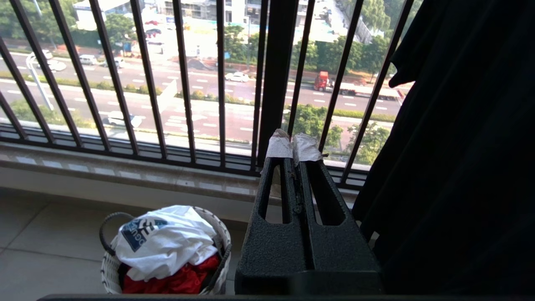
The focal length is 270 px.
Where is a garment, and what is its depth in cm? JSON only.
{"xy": [167, 242], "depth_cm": 76.7}
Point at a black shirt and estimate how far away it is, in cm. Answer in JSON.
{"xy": [460, 167], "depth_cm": 41.0}
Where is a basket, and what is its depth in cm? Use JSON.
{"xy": [110, 271], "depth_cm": 81.8}
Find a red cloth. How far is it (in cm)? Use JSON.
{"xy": [176, 282], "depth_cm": 75.1}
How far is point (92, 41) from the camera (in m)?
0.896
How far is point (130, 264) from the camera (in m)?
0.749
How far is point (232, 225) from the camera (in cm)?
129.0
